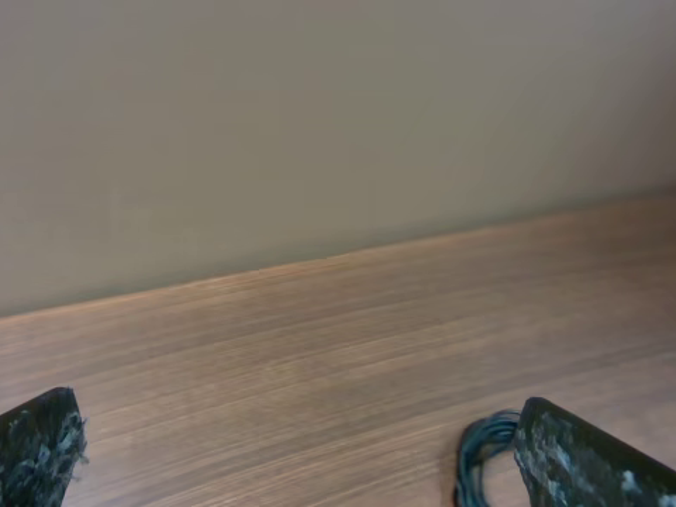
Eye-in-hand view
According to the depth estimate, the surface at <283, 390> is 17 inches from the camera.
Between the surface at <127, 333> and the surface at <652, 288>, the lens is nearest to the surface at <127, 333>.
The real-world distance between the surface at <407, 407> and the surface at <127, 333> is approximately 12 inches.
